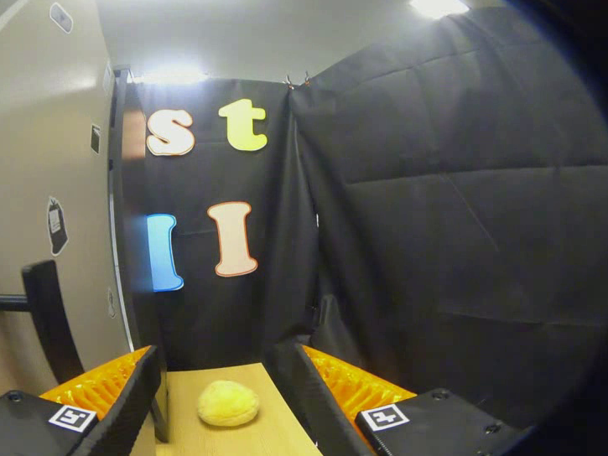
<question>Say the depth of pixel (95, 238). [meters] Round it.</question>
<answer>0.25 meters.</answer>
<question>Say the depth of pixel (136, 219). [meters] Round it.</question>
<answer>0.45 meters.</answer>
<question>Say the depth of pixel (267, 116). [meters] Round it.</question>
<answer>1.03 meters.</answer>
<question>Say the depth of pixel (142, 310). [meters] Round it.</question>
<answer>0.42 meters.</answer>
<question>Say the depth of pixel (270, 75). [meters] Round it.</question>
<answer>1.08 meters.</answer>
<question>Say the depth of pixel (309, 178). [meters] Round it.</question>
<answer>1.00 meters.</answer>
